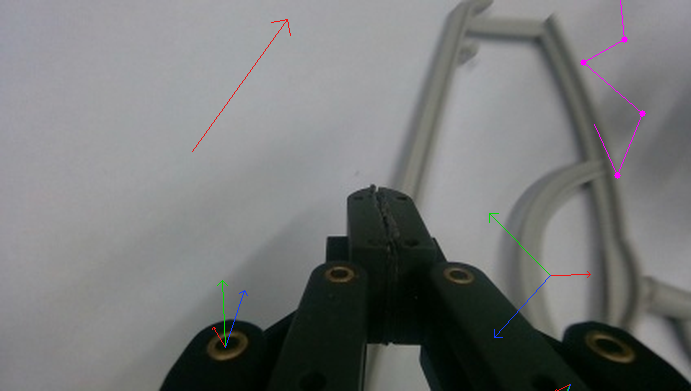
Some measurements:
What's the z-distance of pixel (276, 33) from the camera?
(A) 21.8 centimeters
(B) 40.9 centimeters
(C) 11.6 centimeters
(A)
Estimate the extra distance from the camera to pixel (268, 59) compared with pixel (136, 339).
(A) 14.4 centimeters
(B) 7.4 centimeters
(B)
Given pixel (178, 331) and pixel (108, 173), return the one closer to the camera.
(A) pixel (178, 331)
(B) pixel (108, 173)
(A)
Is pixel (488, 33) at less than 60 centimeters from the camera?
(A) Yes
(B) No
(A)
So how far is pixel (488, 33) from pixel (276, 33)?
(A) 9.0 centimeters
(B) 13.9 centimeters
(B)
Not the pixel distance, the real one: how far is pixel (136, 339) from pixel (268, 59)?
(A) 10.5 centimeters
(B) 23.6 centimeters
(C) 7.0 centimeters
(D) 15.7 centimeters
(D)
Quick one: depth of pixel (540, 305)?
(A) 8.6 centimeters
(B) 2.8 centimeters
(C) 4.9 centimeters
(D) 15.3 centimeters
(D)
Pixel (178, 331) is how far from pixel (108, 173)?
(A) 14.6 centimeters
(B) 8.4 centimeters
(B)
